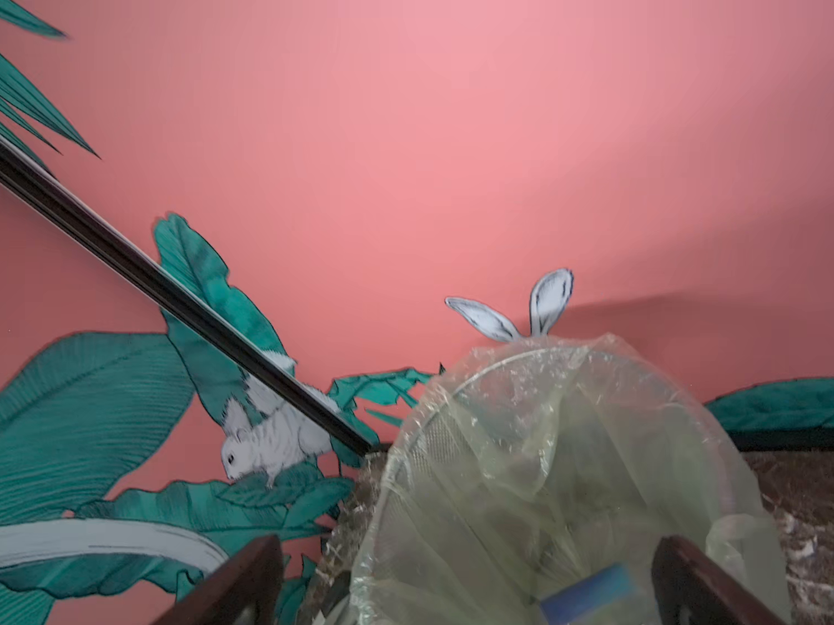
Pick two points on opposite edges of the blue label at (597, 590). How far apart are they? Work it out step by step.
Physical span ≈ 10.9 cm
Opposite edges: (544, 617), (628, 576)
Apparent span = sqrt((628 - 544)^2 + (617 - 576)^2) = 93 px
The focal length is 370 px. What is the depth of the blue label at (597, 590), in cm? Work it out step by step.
Depth = focal length * physical span / apparent span = 370 * 10.9 / 93 = 43.4 cm
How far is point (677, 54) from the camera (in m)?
0.26
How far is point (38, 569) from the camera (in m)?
0.48
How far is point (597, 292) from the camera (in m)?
0.41
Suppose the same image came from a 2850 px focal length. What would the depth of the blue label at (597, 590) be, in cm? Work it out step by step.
Depth = focal length * physical span / apparent span = 2850 * 10.9 / 93 = 334.0 cm
